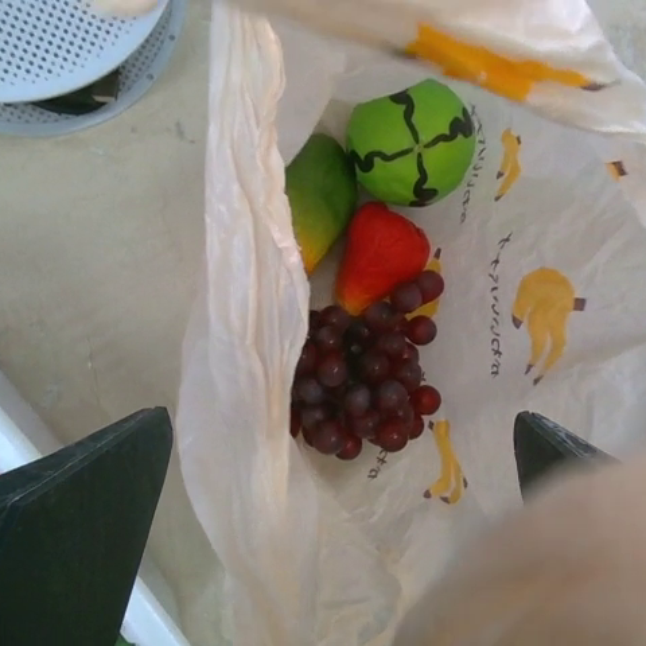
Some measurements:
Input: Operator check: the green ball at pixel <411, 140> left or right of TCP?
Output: right
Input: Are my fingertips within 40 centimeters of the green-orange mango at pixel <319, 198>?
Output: yep
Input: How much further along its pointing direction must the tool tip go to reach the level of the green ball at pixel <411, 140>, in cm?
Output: around 22.3 centimeters
